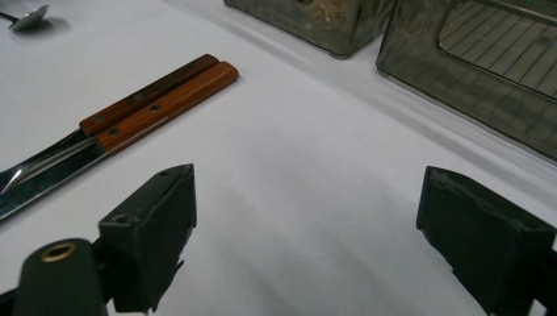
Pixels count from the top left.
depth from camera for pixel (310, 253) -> 126 mm
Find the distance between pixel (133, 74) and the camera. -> 212 mm
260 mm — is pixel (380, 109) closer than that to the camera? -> yep
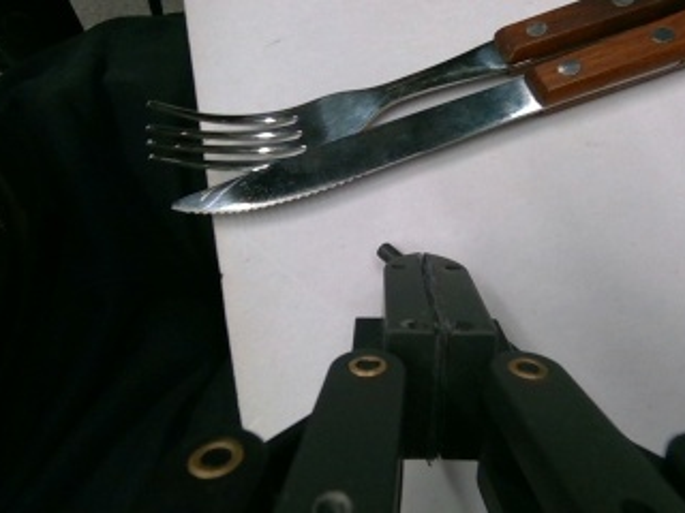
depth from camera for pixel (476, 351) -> 70 mm
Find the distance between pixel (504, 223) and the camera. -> 118 mm
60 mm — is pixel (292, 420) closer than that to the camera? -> nope
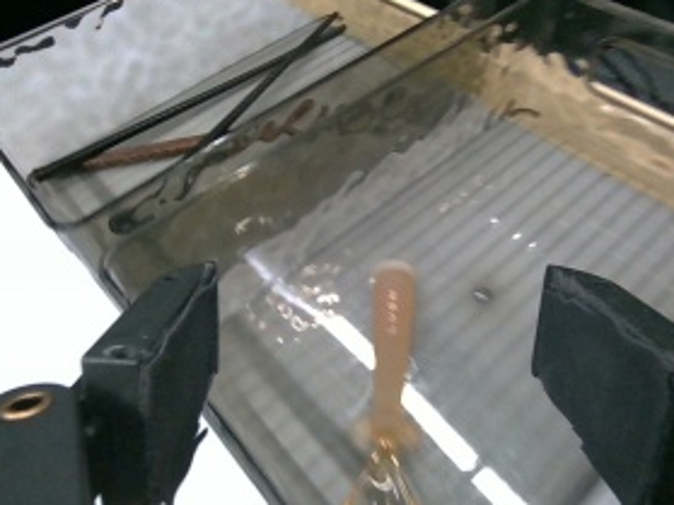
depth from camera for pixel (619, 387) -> 77 mm
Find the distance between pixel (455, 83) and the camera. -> 265 mm
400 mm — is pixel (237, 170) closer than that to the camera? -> yep
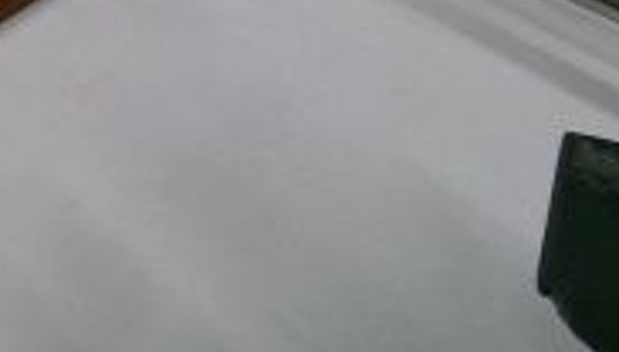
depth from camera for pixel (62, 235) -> 148 mm
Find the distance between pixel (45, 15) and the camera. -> 187 mm
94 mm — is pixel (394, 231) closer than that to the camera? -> nope
